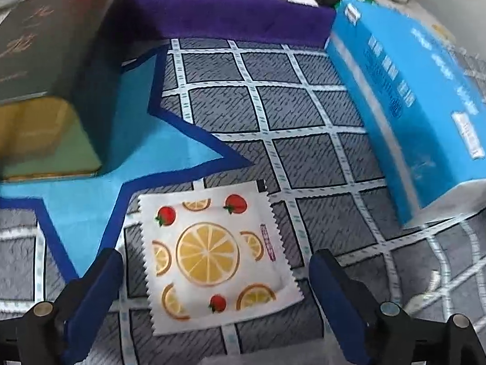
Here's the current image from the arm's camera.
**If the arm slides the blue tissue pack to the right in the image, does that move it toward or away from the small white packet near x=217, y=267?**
Away from.

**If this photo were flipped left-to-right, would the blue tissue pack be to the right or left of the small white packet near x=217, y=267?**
Left.

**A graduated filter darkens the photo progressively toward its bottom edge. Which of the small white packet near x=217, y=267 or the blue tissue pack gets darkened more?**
The small white packet.

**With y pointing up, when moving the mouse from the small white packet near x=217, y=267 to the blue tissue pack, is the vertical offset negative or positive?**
Positive.

